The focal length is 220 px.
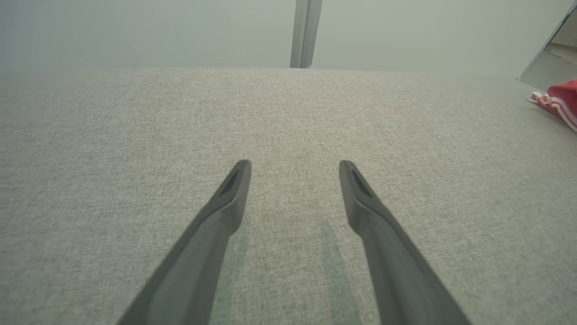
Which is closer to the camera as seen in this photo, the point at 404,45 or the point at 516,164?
the point at 516,164

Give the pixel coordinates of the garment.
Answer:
[561,101]

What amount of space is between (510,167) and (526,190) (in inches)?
1.01

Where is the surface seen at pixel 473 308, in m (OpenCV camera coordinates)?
(0.092, 0.076, 0.104)

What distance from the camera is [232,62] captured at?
1.935 ft

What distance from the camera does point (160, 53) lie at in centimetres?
52.8

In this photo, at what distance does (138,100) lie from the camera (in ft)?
0.648

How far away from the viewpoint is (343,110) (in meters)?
0.220

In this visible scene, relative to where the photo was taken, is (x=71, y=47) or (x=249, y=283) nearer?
(x=249, y=283)

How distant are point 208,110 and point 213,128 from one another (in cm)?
2.9

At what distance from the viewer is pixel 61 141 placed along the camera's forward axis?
0.492ft

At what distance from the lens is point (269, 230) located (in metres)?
0.121

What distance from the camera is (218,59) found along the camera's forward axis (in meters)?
0.582

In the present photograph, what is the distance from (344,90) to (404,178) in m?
0.133

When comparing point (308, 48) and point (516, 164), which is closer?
point (516, 164)

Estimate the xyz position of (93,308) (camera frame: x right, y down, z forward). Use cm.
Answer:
(-8.2, 6.4, 8.7)

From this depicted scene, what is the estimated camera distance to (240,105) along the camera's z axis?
206 millimetres

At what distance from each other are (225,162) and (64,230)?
9.1cm
